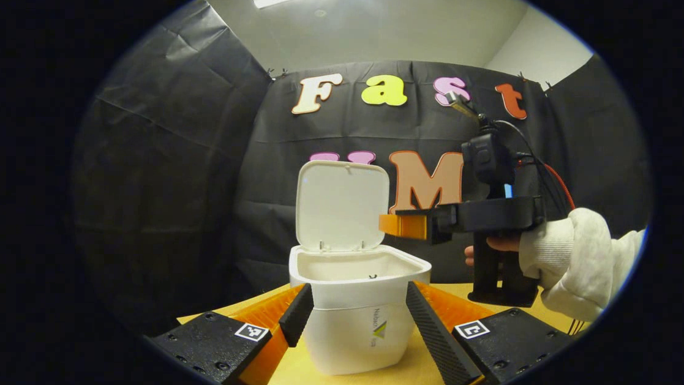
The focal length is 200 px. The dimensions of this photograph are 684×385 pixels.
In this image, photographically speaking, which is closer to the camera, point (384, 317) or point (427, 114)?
point (384, 317)

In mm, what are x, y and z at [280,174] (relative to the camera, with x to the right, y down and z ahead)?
(-310, -99, 929)

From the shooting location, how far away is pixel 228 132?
0.810 metres

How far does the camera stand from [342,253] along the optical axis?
1.151ft

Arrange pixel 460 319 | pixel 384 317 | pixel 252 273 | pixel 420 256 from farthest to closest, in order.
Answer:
pixel 252 273 > pixel 420 256 > pixel 384 317 > pixel 460 319

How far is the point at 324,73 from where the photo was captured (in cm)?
92.9

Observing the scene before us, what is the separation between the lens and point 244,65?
2.406 feet

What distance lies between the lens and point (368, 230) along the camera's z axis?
0.381 m

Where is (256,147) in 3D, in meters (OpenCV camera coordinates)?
(-0.474, -0.276, 0.972)

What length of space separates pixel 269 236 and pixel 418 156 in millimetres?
824

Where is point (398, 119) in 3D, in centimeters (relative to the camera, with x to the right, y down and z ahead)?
(25.1, -37.5, 78.9)

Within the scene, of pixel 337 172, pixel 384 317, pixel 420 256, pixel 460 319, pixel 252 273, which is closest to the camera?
pixel 460 319

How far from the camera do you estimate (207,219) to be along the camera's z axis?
75.5 cm

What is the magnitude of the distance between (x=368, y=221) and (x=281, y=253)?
67.8 centimetres

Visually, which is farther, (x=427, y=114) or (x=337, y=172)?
(x=427, y=114)

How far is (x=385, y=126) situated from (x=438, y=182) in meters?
0.363

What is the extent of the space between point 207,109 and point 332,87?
2.117ft

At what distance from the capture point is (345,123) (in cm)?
85.2

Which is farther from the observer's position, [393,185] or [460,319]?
[393,185]

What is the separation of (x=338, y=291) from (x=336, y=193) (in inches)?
8.45

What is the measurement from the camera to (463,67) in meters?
0.699

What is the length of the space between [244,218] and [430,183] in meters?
0.928

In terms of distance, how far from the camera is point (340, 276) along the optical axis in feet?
1.155
